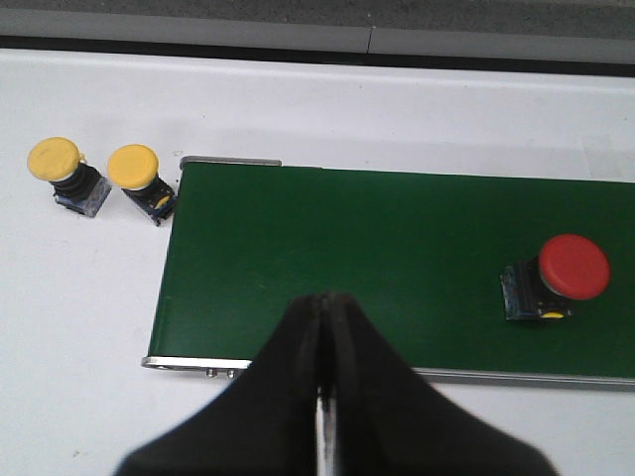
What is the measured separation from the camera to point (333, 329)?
3.94 inches

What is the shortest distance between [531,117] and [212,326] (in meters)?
0.367

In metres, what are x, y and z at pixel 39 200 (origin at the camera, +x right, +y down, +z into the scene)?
(-0.249, -0.014, 0.438)

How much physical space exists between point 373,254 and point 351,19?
0.754 feet

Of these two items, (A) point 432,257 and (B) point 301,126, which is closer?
(A) point 432,257

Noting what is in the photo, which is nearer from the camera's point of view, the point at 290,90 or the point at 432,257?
the point at 432,257

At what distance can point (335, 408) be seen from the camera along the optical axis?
0.087 metres

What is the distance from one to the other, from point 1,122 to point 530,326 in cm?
49.7

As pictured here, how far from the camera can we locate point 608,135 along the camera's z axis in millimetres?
480

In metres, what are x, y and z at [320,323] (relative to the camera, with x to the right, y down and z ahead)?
(0.001, 0.024, 0.108)

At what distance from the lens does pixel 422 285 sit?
342 millimetres

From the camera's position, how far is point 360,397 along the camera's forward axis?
2.83 inches

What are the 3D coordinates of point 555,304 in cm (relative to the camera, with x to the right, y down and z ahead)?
(14.7, 5.5, 30.4)

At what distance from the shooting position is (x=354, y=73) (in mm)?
505

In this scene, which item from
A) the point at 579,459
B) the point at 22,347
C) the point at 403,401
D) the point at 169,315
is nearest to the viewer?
the point at 403,401

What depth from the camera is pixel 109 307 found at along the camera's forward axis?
399mm

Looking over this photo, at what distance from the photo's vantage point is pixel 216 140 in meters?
0.468

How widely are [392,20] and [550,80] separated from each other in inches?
7.33

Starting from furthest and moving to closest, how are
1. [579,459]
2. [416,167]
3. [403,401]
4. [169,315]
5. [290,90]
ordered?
[290,90]
[416,167]
[579,459]
[169,315]
[403,401]

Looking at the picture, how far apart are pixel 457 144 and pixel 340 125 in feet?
0.376

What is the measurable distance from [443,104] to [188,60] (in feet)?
0.871

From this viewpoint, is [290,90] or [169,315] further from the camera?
[290,90]

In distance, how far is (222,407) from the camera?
0.233ft
